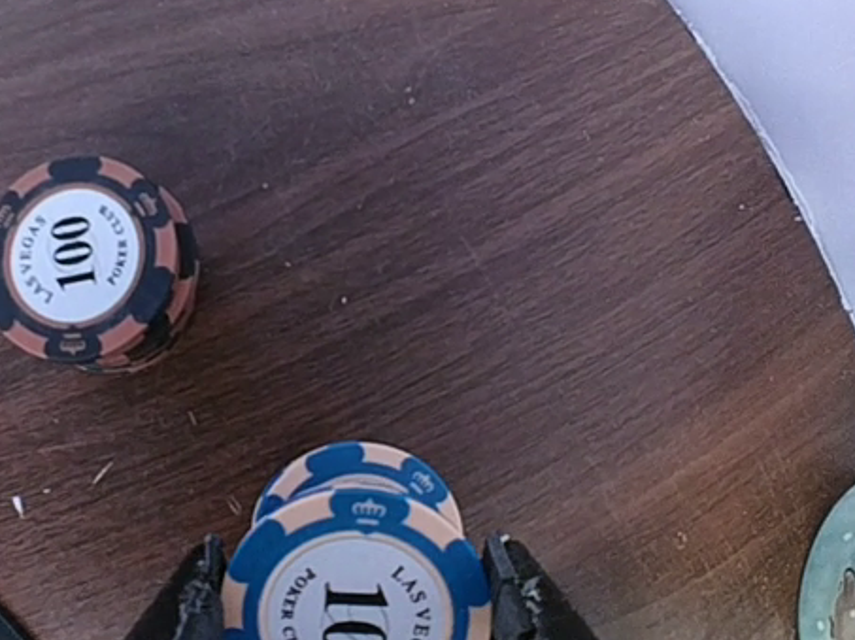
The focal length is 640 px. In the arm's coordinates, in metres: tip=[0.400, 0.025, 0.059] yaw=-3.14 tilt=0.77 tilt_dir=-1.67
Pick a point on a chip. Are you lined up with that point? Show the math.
Chip: pixel (353, 586)
Spot straight below the gripper: (359, 574)
Gap right in the image ≈ -0.002 m
Gap up in the image ≈ 0.000 m
Image right, in the arm's axes = (cos(yaw), sin(yaw)) = (cos(-3.14), sin(-3.14)) = (-1.000, -0.002)
Image up, in the arm's axes = (-sin(yaw), cos(yaw)) = (0.002, -1.000)
Move = gap right · image right + gap up · image up = -0.002 · (-1.000, -0.002) + 0.000 · (0.002, -1.000) = (0.002, 0.000) m
Goal = tip + move = (0.400, 0.025) + (0.002, 0.000) = (0.402, 0.025) m
Distance to move = √(0.002² + 0.000²) = 0.002 m
Lined up (within 0.02 m)? 0.002 < 0.02, so yes
